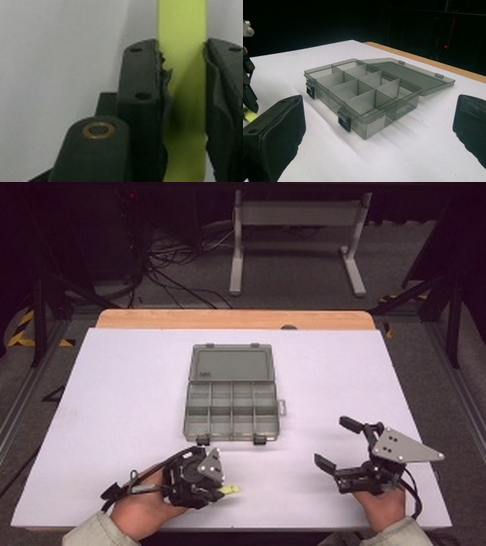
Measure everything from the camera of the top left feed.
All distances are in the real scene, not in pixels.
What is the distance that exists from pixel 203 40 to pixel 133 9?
0.156ft

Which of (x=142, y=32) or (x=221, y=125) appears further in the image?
(x=142, y=32)

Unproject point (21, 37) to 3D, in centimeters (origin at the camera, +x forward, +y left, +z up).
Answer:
(13.8, 3.5, 1.9)

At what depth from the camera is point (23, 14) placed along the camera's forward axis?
0.139m

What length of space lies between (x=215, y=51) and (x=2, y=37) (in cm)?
7.9

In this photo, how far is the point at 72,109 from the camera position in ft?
0.439

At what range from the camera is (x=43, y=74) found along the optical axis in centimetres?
13.6

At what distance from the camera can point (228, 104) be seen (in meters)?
0.084

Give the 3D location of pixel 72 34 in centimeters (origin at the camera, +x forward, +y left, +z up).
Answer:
(13.7, 1.7, 2.0)

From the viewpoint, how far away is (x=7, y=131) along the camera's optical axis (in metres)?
0.134

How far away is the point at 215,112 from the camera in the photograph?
0.088 metres

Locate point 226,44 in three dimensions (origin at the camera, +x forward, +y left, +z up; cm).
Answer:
(10.0, -2.8, 1.2)

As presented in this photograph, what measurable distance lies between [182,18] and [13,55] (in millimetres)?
68

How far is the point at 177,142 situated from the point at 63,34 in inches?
2.50

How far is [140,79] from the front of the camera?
8.6 cm

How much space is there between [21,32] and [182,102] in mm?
71

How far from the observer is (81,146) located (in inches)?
2.81

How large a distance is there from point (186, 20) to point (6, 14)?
0.073m

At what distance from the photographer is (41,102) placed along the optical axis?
0.135 metres
